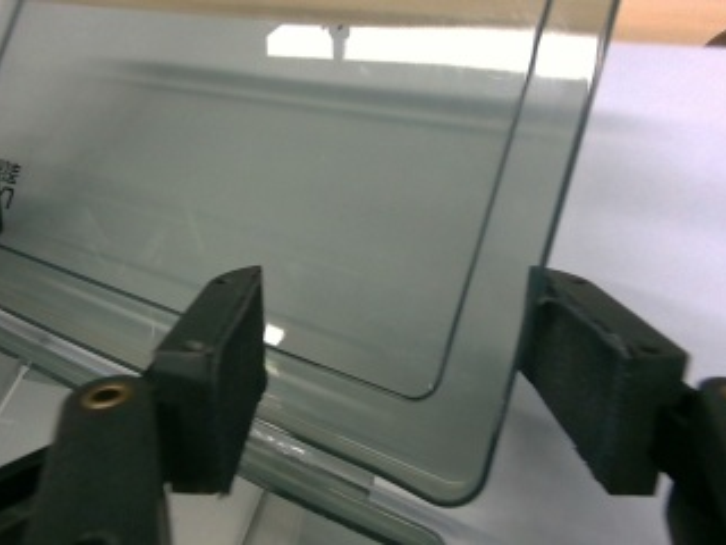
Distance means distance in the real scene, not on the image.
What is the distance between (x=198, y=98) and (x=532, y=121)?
4.74 inches

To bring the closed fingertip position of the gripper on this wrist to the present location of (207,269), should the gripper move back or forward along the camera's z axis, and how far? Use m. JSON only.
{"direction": "forward", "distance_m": 0.030}

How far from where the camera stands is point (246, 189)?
15.9 centimetres

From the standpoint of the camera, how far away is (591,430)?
75 millimetres

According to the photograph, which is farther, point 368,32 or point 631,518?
point 368,32

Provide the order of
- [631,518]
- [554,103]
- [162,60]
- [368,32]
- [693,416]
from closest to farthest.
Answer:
1. [693,416]
2. [631,518]
3. [554,103]
4. [368,32]
5. [162,60]

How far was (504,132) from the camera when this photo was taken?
0.470ft

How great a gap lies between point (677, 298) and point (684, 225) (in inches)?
0.79

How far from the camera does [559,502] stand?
0.110 metres

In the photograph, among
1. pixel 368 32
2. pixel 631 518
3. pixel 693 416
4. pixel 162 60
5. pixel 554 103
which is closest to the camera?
pixel 693 416

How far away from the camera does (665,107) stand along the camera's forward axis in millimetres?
140

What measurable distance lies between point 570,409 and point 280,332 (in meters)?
0.077

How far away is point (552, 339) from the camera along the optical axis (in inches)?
3.44

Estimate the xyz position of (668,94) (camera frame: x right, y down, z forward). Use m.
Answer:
(0.087, -0.051, 0.142)

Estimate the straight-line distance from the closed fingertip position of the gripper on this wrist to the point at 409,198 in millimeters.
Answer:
41

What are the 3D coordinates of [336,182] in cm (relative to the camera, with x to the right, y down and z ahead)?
(-0.8, -2.8, 15.2)

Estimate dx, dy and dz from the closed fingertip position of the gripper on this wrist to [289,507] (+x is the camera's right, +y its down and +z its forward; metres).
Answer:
(-0.024, 0.052, 0.010)

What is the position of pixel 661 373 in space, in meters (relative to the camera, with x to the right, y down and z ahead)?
(0.041, 0.014, 0.068)

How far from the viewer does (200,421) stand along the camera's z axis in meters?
0.064

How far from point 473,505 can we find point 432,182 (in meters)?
0.085

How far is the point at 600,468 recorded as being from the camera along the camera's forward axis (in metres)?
0.072

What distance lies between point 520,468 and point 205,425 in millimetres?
81

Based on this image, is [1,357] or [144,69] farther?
[144,69]

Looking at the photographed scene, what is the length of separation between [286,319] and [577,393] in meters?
0.078

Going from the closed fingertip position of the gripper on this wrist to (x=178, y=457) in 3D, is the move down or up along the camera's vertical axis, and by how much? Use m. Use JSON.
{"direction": "down", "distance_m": 0.018}

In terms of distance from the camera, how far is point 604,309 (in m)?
0.080
